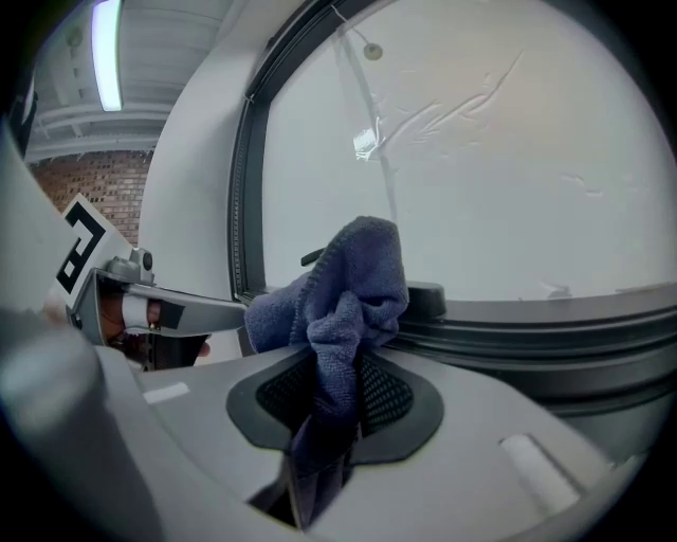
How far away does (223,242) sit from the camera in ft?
1.440

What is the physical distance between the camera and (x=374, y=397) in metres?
0.070

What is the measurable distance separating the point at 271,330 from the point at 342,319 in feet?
0.189

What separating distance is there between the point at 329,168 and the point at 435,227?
0.187 m

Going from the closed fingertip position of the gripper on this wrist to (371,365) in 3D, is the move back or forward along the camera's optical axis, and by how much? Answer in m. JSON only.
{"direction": "back", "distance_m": 0.032}

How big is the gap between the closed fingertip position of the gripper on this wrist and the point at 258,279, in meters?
0.390

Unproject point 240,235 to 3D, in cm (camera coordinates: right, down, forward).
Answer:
(-27.4, -8.6, 40.0)

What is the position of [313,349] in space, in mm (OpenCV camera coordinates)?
(-15, 49, 87)

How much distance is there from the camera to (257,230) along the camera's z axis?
0.432 meters

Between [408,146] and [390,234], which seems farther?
[408,146]

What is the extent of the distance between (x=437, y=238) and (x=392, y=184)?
0.258 feet

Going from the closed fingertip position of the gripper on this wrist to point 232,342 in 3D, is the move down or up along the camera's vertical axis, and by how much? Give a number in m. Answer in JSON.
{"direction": "down", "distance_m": 0.204}

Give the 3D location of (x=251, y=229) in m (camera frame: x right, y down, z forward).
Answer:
(-0.252, -0.107, 0.418)

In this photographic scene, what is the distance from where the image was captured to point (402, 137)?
148 millimetres

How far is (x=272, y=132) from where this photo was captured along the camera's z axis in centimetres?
40.4

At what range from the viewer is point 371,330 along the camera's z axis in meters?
0.094

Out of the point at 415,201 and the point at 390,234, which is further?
the point at 415,201

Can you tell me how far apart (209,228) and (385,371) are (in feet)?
1.885

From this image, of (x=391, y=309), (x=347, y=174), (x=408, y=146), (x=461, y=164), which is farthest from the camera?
(x=347, y=174)

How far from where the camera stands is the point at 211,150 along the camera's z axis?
0.390m

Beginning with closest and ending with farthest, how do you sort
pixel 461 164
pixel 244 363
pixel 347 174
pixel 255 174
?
pixel 244 363
pixel 461 164
pixel 347 174
pixel 255 174

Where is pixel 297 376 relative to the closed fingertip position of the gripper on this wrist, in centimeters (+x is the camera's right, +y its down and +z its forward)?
(-1.5, 0.4, -3.4)

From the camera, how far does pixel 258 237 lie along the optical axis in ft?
1.419

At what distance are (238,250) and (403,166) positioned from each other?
0.429 metres

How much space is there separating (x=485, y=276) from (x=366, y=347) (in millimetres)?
118

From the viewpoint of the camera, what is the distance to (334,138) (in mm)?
221
